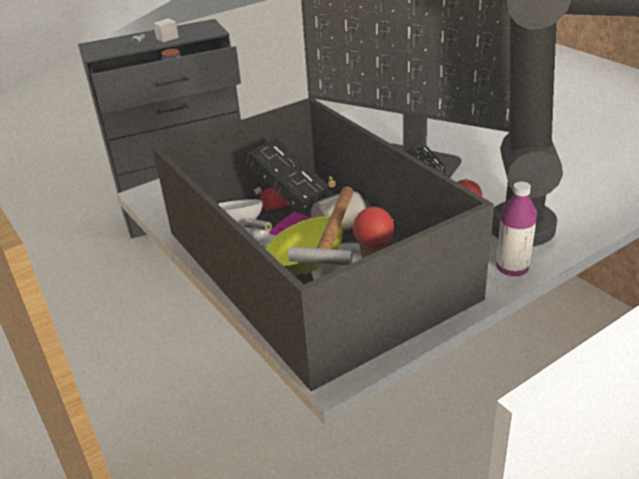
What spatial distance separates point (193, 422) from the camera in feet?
7.51

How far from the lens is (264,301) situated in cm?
123.9

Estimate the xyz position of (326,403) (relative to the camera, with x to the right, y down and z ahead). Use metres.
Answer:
(0.012, 0.274, 1.177)

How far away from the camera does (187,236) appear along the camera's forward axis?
1.51 meters

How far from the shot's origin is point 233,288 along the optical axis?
53.85 inches

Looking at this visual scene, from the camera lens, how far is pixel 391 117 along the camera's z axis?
2.05 meters

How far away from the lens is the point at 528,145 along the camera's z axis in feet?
4.56

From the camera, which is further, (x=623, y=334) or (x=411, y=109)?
(x=411, y=109)

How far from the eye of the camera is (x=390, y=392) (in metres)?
2.34

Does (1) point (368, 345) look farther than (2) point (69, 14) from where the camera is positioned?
No

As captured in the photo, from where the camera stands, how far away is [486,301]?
4.467 ft

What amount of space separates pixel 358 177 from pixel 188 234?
398 millimetres

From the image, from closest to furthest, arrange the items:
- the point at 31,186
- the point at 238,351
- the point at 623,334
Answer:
1. the point at 623,334
2. the point at 238,351
3. the point at 31,186

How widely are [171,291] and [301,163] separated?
1.47 metres

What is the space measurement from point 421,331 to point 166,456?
3.987ft

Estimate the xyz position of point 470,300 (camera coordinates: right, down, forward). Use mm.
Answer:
(287, 117, 1341)

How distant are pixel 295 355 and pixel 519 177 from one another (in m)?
0.58
